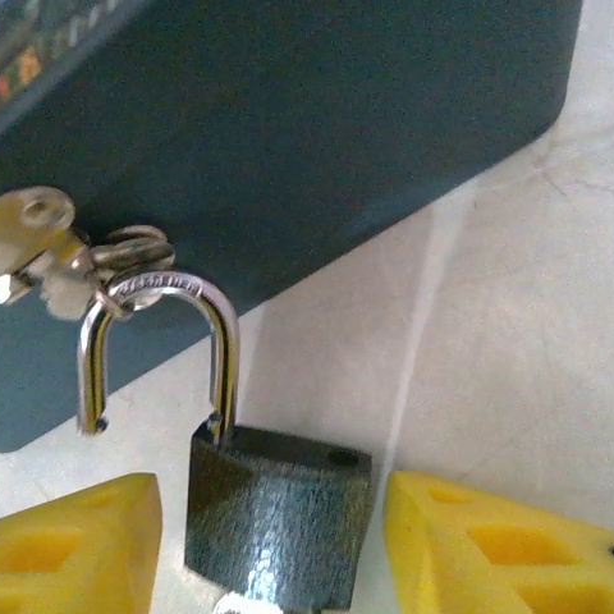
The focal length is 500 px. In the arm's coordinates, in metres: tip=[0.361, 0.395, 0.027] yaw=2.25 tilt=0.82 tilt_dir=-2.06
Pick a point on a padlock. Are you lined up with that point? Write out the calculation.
Padlock: at (279, 504)
Where the gripper would land if it went straight down: (271, 498)
Error right in the picture ≈ 0.005 m
Error up in the picture ≈ 0.000 m
Picture right, in the arm's axes = (cos(yaw), sin(yaw)) = (cos(2.25), sin(2.25)) = (-0.628, 0.778)
Picture up, in the arm's axes = (-sin(yaw), cos(yaw)) = (-0.778, -0.628)
Move = error right · picture right + error up · picture up = 0.005 · (-0.628, 0.778) + 0.000 · (-0.778, -0.628) = (-0.003, 0.004) m
Goal = tip + move = (0.361, 0.395) + (-0.003, 0.004) = (0.358, 0.399) m
Distance to move = √((-0.003)² + 0.004²) = 0.005 m
Lined up (within 0.02 m)? 0.005 < 0.02, so yes
